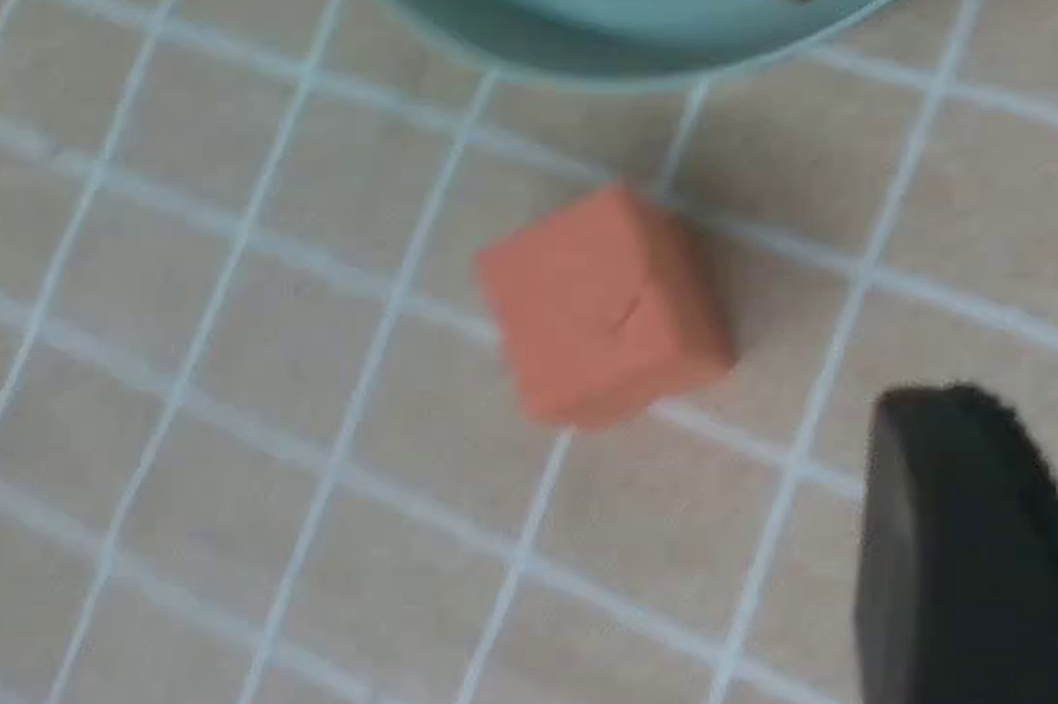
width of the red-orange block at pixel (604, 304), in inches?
Approximately 1.8 inches
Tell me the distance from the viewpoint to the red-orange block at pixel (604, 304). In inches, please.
Approximately 13.2 inches
